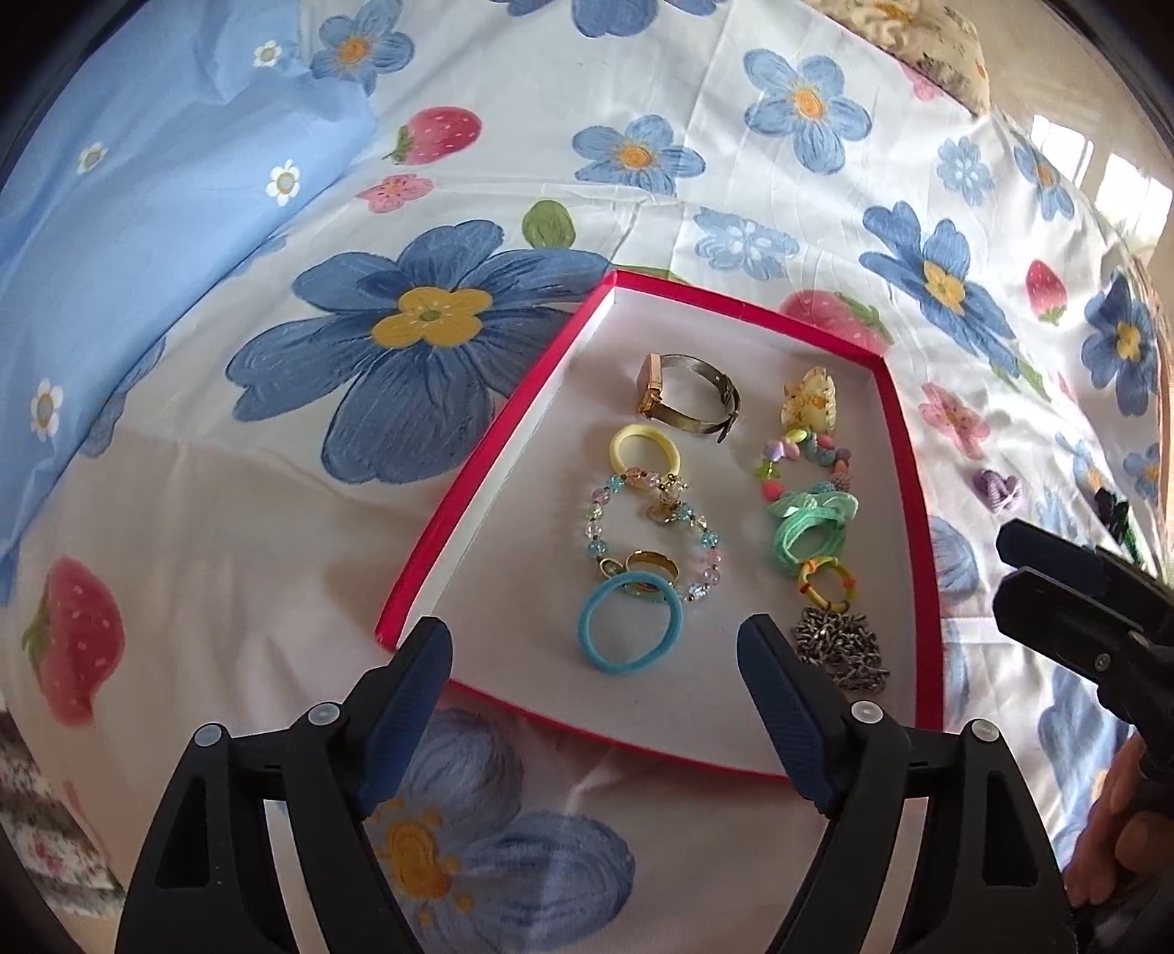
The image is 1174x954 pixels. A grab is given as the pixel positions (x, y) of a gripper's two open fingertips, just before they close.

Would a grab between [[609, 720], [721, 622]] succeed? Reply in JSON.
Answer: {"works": false, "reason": "slips"}

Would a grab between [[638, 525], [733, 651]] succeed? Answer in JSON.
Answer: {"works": false, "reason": "misses"}

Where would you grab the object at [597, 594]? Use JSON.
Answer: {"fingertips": [[566, 586], [693, 663]]}

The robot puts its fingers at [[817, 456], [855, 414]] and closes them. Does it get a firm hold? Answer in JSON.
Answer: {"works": false, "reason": "misses"}

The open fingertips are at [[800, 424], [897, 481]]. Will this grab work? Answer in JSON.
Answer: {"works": false, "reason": "slips"}

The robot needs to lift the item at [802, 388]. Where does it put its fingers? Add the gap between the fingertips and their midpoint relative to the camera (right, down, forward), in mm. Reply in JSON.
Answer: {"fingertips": [[781, 373], [837, 442]], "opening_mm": 60, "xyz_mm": [127, -58, 243]}

